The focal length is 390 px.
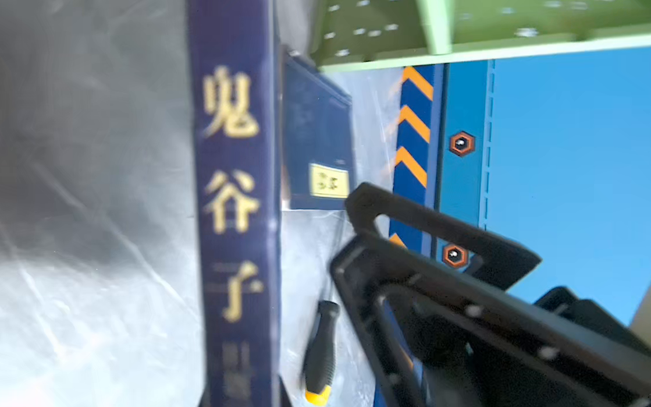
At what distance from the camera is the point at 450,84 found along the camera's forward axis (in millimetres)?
827

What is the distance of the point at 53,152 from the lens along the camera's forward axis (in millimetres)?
151

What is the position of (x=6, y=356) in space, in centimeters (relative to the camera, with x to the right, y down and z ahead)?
(-13.1, 5.9, 14.2)

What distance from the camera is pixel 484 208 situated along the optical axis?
778mm

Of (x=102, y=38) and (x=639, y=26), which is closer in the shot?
(x=102, y=38)

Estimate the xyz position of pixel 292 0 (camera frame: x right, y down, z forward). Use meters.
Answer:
(-0.032, -0.173, 0.347)

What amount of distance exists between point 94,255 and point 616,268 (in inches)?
30.02

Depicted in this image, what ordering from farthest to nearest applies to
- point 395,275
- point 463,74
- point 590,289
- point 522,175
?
point 463,74
point 522,175
point 590,289
point 395,275

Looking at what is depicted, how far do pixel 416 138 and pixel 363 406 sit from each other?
0.47m

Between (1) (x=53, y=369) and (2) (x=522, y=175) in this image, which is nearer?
(1) (x=53, y=369)

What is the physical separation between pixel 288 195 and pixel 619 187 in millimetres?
609

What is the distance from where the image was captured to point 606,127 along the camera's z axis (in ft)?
2.41

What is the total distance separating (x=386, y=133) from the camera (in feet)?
2.27

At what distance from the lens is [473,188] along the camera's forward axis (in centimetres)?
78.9

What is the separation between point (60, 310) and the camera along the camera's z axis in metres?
0.16

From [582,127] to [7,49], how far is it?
2.692 ft

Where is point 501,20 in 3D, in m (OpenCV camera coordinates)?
(0.138, -0.140, 0.345)

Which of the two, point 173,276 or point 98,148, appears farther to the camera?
point 173,276

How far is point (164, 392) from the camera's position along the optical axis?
9.19 inches

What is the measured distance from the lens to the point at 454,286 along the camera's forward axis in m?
0.10

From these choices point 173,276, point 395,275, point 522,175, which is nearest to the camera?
point 395,275

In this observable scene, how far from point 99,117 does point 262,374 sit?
0.543 ft

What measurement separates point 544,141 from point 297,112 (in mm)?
568
